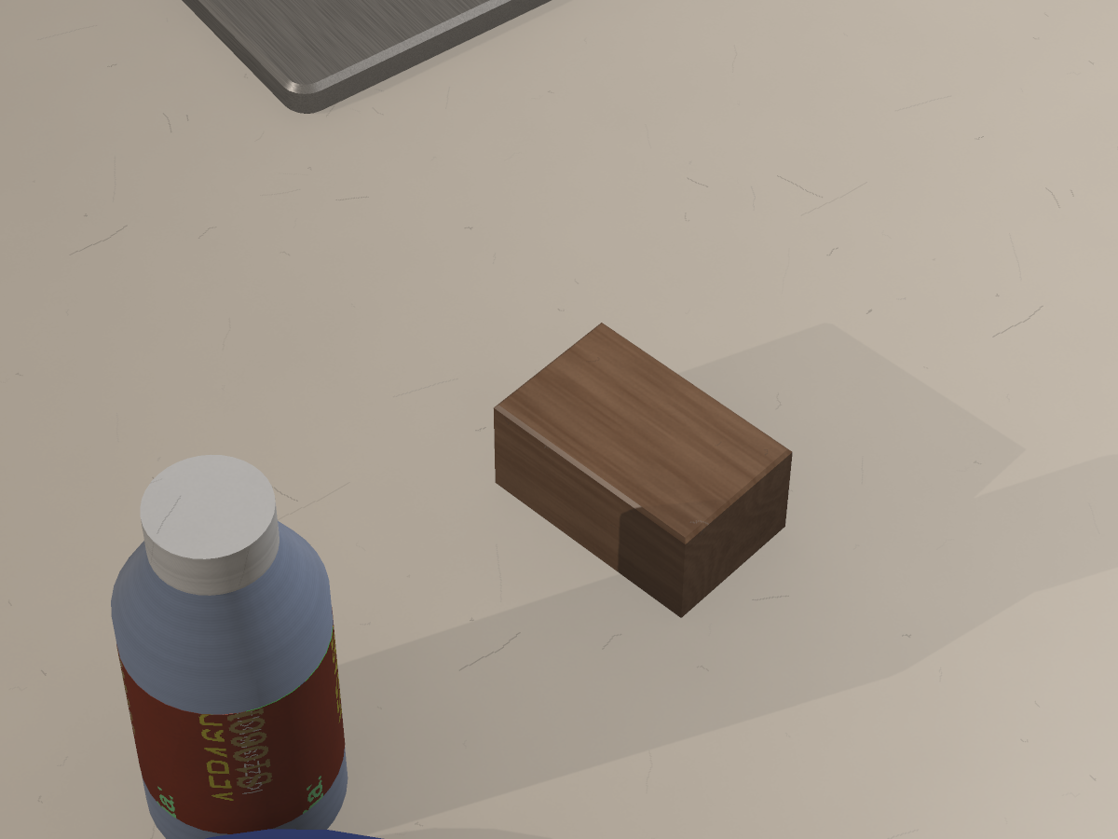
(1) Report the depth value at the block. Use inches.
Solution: 29.3
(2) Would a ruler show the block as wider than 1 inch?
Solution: yes
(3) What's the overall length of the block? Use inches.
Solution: 3.0
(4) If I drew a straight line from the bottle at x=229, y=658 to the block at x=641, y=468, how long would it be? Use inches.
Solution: 5.7
